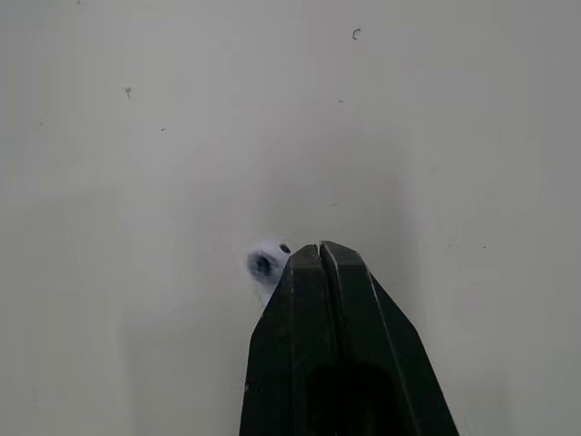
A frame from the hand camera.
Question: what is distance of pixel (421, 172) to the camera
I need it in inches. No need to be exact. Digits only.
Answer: 5

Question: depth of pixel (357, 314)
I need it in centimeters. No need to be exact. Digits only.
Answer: 6

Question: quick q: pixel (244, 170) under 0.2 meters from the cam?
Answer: yes

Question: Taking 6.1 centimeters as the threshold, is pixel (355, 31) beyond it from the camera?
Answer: yes

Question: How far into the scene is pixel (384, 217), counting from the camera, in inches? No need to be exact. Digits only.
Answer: 5

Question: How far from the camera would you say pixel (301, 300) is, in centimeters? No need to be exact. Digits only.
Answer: 7

